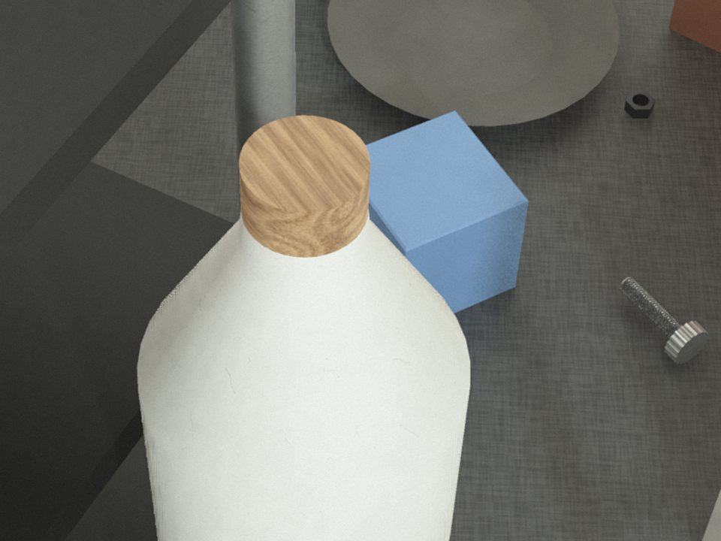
Find the distance between the nut at (641, 100) and the camera. Report lengths in inches. A rough figure will do.

33 inches.

Estimate how far from the lens the bolt at (678, 334) is. Report lengths in inches. A rough figure will do.

29 inches.

How far off is the nut at (641, 100) from the bolt at (678, 334) (inches)? A rough figure will do.

6 inches.

